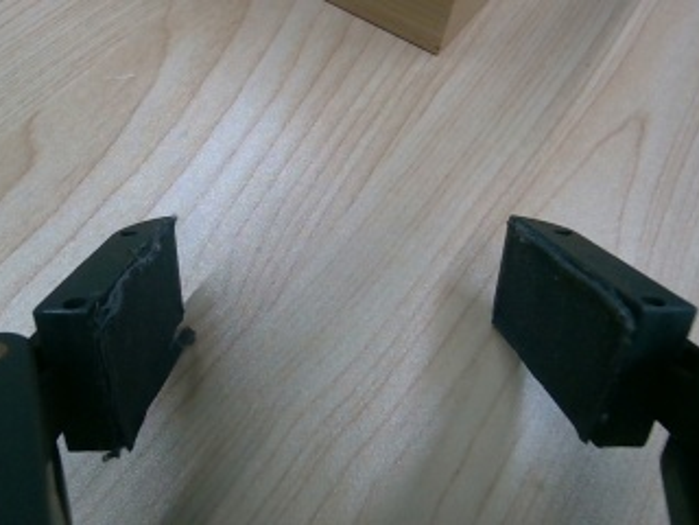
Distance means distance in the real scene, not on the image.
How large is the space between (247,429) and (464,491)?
0.043 metres

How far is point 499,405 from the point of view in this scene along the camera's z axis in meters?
0.099

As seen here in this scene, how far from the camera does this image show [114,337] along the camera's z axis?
0.207 feet

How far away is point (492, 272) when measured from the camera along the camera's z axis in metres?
0.112

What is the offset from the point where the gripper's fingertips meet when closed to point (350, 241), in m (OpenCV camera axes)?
(0.000, -0.007, 0.000)

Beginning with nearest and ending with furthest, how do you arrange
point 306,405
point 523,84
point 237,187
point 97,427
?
point 97,427, point 306,405, point 237,187, point 523,84

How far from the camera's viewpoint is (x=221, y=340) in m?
0.099

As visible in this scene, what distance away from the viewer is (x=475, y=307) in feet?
0.355

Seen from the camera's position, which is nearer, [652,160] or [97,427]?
[97,427]

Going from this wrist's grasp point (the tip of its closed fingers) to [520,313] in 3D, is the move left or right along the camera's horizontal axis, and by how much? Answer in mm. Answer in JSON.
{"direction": "right", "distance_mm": 31}

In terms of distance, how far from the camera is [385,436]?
94 mm

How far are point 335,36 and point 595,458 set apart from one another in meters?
0.127

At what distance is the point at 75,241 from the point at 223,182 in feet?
0.124

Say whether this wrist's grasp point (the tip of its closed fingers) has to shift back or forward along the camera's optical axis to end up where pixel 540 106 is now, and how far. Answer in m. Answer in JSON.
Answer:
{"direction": "forward", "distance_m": 0.024}

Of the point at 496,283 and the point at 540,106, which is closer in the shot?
the point at 496,283

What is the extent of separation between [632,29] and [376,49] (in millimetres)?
80

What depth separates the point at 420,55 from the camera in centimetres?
14.1

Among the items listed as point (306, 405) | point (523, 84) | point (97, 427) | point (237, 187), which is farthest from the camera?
point (523, 84)

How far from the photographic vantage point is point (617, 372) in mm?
64

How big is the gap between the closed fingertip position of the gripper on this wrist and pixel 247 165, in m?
0.038

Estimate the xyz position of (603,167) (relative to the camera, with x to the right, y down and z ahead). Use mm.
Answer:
(65, -25, 128)

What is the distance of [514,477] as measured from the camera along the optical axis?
9.3 centimetres

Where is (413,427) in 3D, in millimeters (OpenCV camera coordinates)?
(13, 33, 96)

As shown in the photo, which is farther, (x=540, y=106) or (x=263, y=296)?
(x=540, y=106)

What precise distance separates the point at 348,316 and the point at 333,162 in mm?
41

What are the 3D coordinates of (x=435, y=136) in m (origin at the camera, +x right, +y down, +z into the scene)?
(0.023, -0.033, 0.128)

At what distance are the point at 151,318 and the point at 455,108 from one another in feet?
0.324
